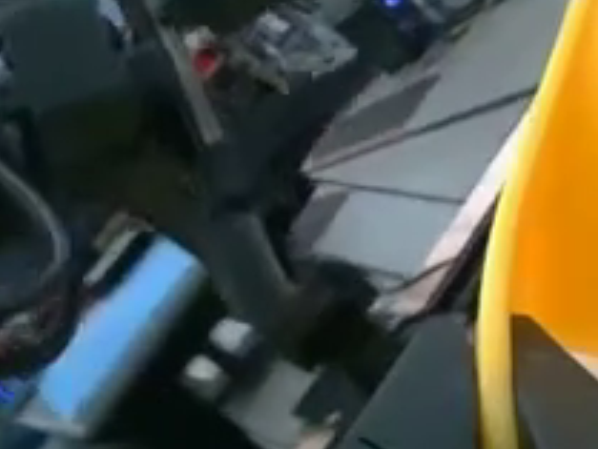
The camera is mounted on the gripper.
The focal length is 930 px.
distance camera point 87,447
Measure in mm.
1229 millimetres
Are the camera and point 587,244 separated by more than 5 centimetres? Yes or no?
yes
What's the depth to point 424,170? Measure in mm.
3614 millimetres
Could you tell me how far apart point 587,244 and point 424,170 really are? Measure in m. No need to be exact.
3.54 metres
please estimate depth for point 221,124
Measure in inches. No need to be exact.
14 inches
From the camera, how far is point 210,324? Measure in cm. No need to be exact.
112 centimetres
